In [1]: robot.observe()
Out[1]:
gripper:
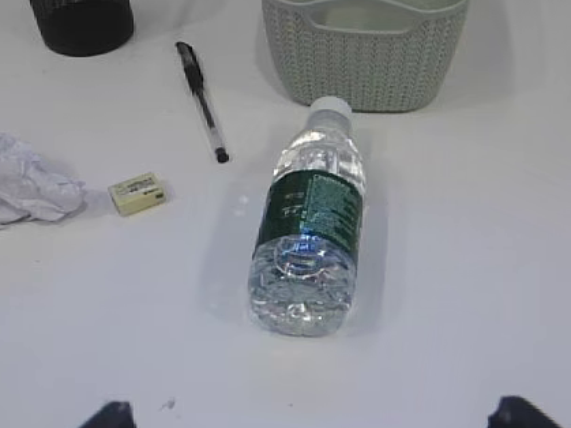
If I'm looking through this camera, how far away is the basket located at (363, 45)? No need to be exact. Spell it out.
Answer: forty-six centimetres
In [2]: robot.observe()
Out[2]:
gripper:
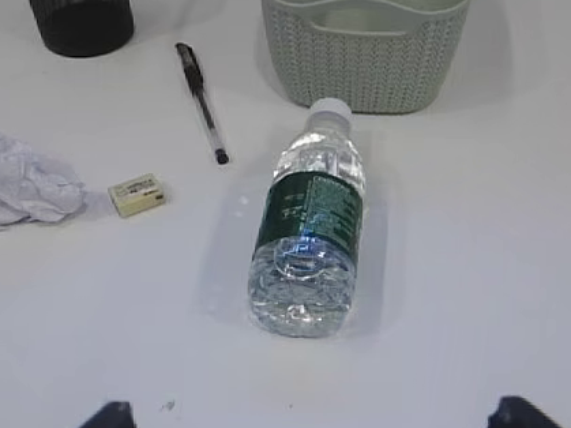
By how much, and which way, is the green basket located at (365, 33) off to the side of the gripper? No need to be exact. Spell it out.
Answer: four centimetres to the right
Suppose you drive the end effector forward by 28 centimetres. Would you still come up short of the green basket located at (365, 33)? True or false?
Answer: true
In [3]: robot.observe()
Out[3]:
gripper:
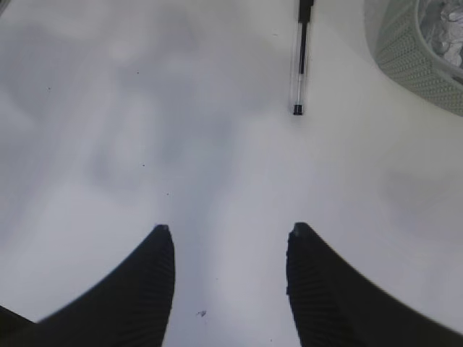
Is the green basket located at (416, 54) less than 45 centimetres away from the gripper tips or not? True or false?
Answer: true
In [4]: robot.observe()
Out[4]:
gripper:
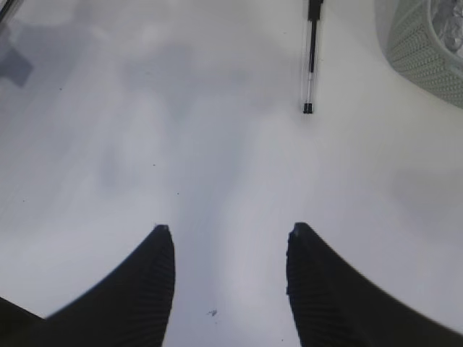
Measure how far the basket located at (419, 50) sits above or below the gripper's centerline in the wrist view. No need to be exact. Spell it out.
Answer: four centimetres up
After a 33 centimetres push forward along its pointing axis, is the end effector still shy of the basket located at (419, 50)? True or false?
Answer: false
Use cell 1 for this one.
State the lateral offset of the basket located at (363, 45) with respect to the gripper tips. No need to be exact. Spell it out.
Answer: four centimetres to the right
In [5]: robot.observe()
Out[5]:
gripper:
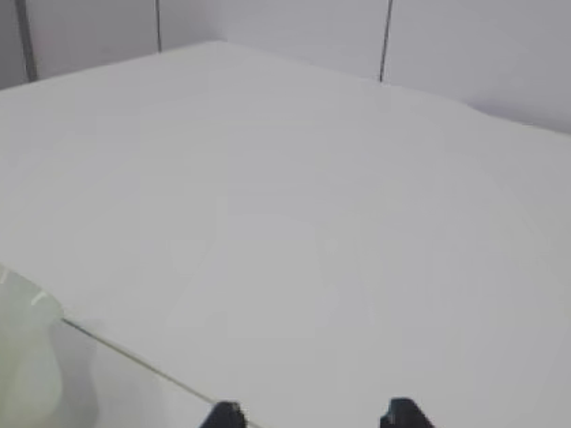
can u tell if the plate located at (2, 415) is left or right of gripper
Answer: left
